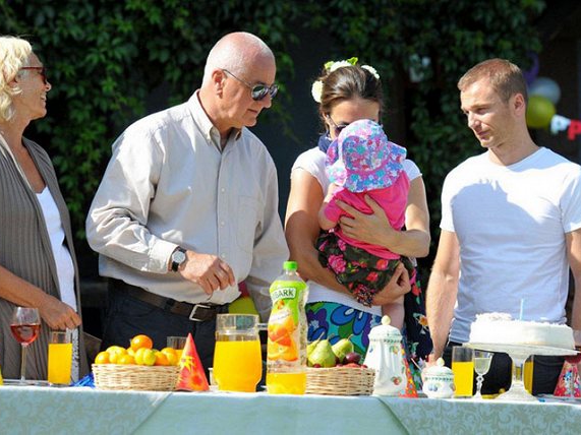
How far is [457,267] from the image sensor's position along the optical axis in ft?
24.6

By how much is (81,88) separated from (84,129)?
26 centimetres

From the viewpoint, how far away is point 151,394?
14.9 ft

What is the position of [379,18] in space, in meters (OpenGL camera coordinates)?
(0.59, 1.32, -13.13)

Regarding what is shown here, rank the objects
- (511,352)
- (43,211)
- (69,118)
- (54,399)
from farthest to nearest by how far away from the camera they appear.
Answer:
(69,118) > (43,211) > (511,352) > (54,399)

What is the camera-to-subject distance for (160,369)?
4673mm

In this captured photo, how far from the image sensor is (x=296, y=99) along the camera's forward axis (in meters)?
13.6

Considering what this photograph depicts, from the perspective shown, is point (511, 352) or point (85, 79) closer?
point (511, 352)

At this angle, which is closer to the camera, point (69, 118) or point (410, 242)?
point (410, 242)

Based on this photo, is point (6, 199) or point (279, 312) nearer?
point (279, 312)

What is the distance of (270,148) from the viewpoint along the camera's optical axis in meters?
13.4

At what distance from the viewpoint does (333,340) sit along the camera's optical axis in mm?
6638

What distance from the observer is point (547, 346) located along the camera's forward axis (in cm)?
535

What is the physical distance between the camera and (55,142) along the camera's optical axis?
1193 cm

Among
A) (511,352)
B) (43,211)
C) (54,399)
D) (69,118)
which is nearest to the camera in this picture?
(54,399)

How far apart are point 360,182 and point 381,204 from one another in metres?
0.17

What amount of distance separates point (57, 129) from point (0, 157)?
570 centimetres

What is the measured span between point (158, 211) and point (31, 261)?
1.73 feet

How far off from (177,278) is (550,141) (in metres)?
9.04

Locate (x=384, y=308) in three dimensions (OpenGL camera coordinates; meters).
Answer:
(0.32, -0.31, -6.84)

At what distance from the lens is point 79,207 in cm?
1189

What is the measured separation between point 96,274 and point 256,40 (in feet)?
20.5

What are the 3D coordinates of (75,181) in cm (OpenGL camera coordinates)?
(-129, 22, -1187)
